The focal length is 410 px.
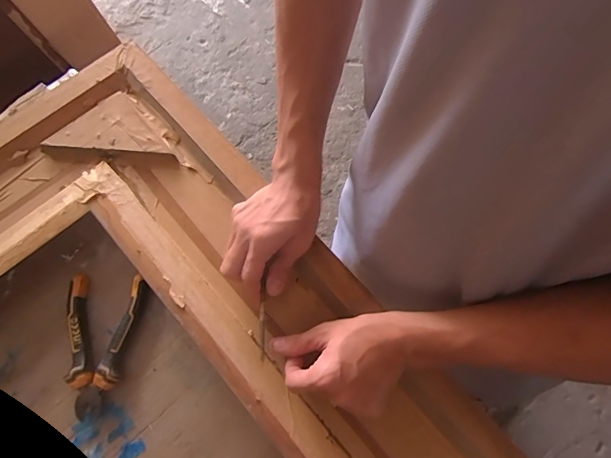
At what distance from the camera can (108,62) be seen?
1.644ft

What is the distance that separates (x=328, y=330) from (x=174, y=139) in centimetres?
28.3

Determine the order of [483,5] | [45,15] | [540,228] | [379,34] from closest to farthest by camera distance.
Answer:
[483,5] → [540,228] → [379,34] → [45,15]

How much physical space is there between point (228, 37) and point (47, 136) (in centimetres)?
123.5

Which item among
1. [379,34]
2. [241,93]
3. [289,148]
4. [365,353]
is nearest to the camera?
[379,34]

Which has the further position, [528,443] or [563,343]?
[528,443]

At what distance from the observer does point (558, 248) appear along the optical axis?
10.08 inches

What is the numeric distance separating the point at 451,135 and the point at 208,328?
292 millimetres

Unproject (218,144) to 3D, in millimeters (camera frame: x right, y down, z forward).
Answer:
(-100, -97, 471)

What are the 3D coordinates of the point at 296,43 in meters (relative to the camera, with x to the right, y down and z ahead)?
(-0.008, -0.166, 0.368)

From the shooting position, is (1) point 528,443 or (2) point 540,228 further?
(1) point 528,443

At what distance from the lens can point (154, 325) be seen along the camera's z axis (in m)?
0.457

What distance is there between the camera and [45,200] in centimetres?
45.5

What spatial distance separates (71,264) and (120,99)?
0.662 feet

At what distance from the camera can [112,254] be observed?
0.479 meters

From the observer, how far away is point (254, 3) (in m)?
1.584

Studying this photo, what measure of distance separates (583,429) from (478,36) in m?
1.385

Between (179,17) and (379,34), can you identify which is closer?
(379,34)

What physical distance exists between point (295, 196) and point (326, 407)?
20.7 cm

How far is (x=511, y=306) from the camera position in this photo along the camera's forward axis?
31.2 cm

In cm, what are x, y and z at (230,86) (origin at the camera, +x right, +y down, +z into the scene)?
(-27.2, -51.5, 148.5)

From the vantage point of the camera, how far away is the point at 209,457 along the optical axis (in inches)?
16.16

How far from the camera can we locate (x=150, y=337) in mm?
452
